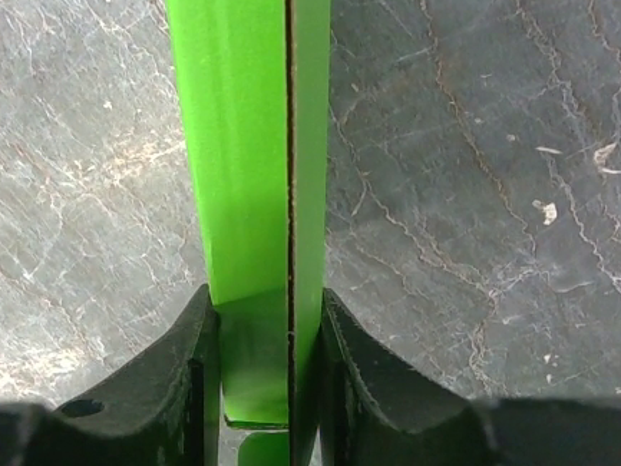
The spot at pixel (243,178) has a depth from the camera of 10 centimetres.
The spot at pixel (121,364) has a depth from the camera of 24 centimetres.
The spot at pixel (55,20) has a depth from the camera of 17 centimetres.
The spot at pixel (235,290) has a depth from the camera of 11 centimetres.
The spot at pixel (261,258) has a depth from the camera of 11 centimetres.
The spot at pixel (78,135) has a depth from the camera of 19 centimetres.
